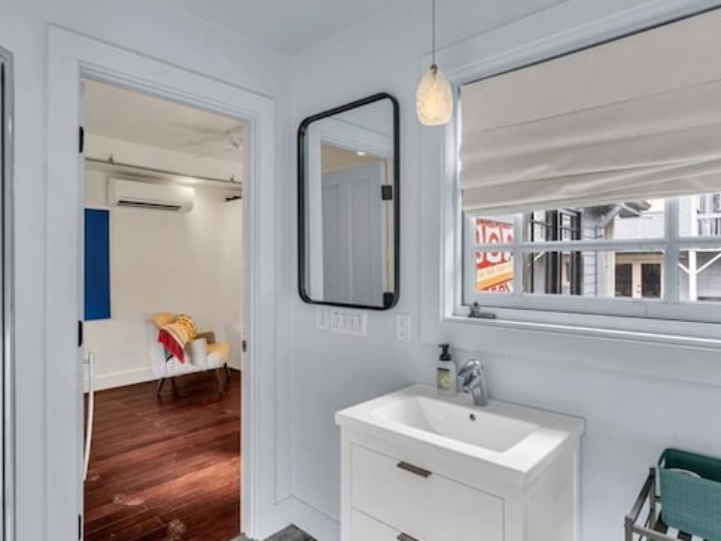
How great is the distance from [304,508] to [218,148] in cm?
355

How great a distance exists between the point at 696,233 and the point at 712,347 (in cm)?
34

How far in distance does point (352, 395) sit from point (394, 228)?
0.77m

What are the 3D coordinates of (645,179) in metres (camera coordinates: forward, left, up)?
(1.30, -0.81, 0.26)

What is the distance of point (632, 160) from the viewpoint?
1318mm

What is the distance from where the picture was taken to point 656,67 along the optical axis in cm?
129

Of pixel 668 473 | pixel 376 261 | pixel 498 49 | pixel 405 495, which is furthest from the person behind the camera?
pixel 376 261

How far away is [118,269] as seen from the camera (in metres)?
4.57

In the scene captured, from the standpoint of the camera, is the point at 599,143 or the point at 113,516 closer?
the point at 599,143

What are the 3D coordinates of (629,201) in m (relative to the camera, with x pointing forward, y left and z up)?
(1.36, -0.80, 0.20)

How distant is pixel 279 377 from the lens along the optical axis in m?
2.23

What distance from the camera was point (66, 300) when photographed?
5.00ft

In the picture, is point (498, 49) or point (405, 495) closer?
point (405, 495)

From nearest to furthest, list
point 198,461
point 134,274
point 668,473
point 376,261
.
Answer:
point 668,473
point 376,261
point 198,461
point 134,274

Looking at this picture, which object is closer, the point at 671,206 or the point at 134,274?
the point at 671,206

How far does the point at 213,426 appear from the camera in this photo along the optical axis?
3.59m

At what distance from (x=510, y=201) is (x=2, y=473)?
181 centimetres

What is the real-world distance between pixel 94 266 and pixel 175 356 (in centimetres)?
120

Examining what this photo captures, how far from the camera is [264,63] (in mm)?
2155

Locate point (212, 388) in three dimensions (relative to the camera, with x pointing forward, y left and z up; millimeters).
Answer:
(4717, 1588, -1258)

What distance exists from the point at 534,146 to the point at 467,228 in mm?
378

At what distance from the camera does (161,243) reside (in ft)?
16.1

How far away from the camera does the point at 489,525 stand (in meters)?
1.12
